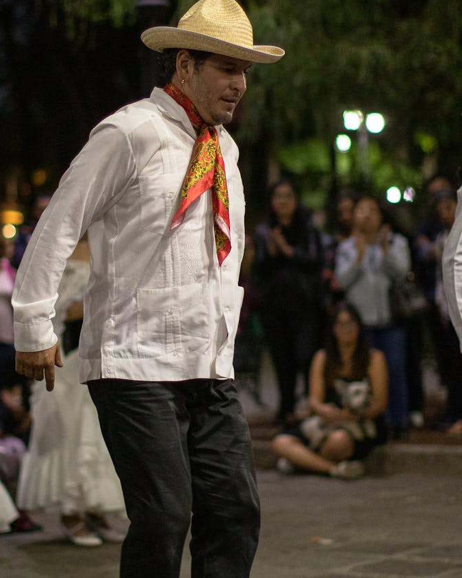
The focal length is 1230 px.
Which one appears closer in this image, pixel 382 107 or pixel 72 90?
pixel 382 107

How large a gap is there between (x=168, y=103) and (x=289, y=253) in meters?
6.49

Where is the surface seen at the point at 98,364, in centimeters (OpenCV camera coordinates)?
(-41, 24, 384)

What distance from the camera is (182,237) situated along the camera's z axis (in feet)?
12.7

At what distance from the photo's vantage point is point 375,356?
31.3 ft

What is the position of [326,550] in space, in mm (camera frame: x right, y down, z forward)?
(508, 1384, 6528)

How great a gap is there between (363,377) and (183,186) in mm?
5809

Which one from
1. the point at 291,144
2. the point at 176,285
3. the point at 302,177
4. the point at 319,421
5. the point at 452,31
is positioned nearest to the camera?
the point at 176,285

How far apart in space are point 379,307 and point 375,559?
13.8ft

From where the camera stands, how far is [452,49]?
1137cm

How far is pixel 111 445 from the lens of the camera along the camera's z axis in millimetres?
3880

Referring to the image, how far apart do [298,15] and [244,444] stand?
8.59 meters

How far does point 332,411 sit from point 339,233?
2.43 m

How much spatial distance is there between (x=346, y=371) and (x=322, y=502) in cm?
161

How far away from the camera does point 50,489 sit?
277 inches

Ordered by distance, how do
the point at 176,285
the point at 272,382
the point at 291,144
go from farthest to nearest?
1. the point at 291,144
2. the point at 272,382
3. the point at 176,285

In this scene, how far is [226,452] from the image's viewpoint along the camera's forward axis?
3.92 metres

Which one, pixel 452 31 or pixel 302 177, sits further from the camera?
pixel 302 177

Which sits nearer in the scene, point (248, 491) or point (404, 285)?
point (248, 491)

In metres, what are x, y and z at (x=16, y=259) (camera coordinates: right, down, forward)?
(-2.15, -0.30, 12.33)

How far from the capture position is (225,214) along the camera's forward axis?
3.98 m

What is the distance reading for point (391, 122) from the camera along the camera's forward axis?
45.5ft

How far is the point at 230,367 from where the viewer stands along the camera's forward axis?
400cm
